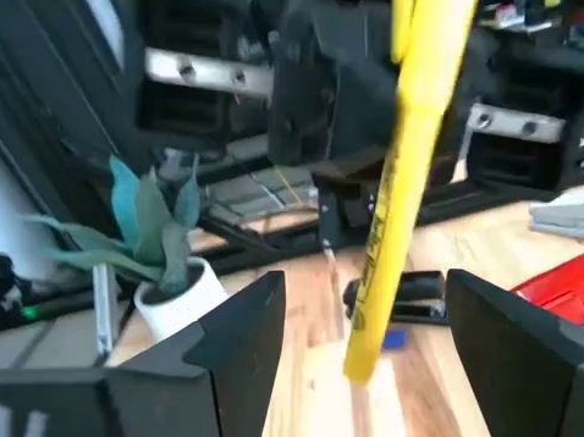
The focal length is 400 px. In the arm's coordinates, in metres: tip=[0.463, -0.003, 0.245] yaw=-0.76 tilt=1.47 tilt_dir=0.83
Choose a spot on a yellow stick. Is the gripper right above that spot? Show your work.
Yellow stick: pixel (406, 170)
Spot straight below the gripper: (372, 285)
Error right in the image ≈ 0.015 m
Error up in the image ≈ 0.000 m
Image right, in the arm's axes = (cos(yaw), sin(yaw)) = (cos(-0.76), sin(-0.76)) = (0.725, -0.689)
Image up, in the arm's axes = (-sin(yaw), cos(yaw)) = (0.689, 0.725)
Move = error right · image right + error up · image up = 0.015 · (0.725, -0.689) + 0.000 · (0.689, 0.725) = (0.011, -0.010) m
Target = tip + move = (0.463, -0.003) + (0.011, -0.010) = (0.474, -0.013) m
Distance to move = √(0.011² + (-0.010)²) = 0.015 m
Lined up (within 0.02 m)? 0.015 < 0.02, so yes
